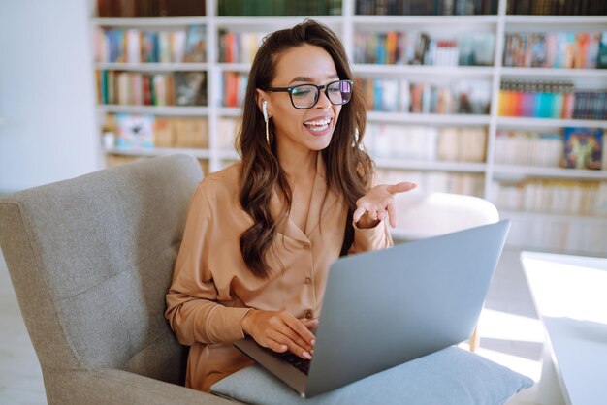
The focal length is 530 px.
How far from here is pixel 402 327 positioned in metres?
0.90

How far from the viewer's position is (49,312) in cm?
101

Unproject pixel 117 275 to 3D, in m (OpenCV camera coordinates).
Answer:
(-0.40, 0.16, 1.16)

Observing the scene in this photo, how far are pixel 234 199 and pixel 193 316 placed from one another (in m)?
0.29

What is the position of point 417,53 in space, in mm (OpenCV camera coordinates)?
(832, -1087, 3900)

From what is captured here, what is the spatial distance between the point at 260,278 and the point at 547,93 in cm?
324

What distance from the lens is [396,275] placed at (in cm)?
80

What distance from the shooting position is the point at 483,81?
12.9ft

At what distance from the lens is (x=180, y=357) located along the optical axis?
53.0 inches

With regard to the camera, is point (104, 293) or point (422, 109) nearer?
point (104, 293)

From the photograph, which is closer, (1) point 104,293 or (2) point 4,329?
(1) point 104,293

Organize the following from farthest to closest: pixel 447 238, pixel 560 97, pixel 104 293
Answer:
pixel 560 97 > pixel 104 293 > pixel 447 238

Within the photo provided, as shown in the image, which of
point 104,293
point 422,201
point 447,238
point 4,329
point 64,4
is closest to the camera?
point 447,238

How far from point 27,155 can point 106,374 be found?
179 inches

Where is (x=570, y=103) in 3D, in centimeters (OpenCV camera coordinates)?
(188, -70, 376)

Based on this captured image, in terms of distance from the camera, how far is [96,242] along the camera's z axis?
3.65 ft

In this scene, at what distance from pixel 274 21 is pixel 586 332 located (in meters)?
3.34

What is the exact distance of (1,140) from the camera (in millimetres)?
4969

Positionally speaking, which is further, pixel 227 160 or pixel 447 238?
pixel 227 160

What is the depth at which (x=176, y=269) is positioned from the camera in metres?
1.29

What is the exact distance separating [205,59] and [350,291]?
384 centimetres

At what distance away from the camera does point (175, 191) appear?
1.42 metres

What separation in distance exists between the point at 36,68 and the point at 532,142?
4229 mm
